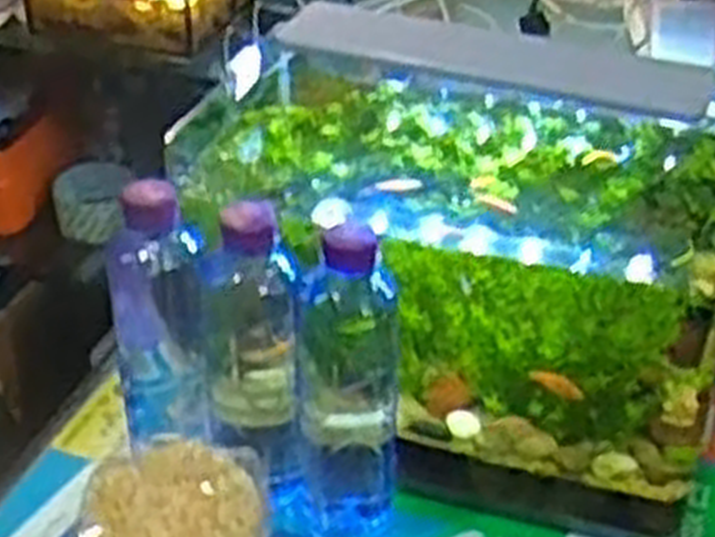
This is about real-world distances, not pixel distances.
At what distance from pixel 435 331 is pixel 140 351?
193 millimetres

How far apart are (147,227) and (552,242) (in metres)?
0.280

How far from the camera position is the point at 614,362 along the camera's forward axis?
30.83 inches

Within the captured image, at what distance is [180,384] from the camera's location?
80.6 centimetres

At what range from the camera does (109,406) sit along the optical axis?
940 mm

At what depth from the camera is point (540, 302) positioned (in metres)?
0.771

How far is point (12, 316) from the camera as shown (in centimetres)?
134.3

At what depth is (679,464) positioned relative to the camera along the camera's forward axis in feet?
2.691

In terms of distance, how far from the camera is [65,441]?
0.936m

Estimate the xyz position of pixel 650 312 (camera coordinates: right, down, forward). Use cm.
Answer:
(17.3, 2.6, 74.9)

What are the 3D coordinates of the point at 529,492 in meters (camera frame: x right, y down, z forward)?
(0.117, 0.153, 0.860)

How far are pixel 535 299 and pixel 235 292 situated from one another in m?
0.182

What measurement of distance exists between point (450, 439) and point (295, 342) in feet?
0.460

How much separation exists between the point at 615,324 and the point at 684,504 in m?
0.156

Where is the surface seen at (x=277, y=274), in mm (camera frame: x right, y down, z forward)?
(-49, 4, 776)

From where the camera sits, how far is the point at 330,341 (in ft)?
2.465

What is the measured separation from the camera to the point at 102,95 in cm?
129.2
